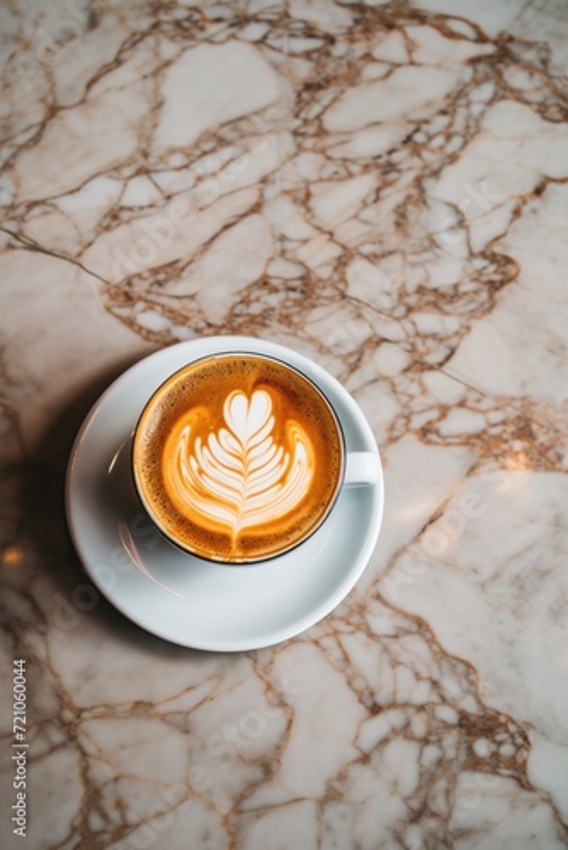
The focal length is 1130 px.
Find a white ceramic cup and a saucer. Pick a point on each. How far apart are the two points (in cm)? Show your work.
White ceramic cup: at (189, 509), depth ~ 49.4 cm
Saucer: at (182, 575), depth ~ 51.9 cm
Gap across the image ~ 3.3 cm
Depth gap = 51.9 - 49.4 = 2.5 cm
Straight-line distance = sqrt(gap across the image**2 + depth gap**2) = sqrt(3.3**2 + 2.5**2) = 4.1 cm
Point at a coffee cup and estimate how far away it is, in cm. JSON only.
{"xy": [244, 454], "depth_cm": 50.2}
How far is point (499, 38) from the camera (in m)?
0.618
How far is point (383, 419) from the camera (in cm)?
56.9
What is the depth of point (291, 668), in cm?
53.8
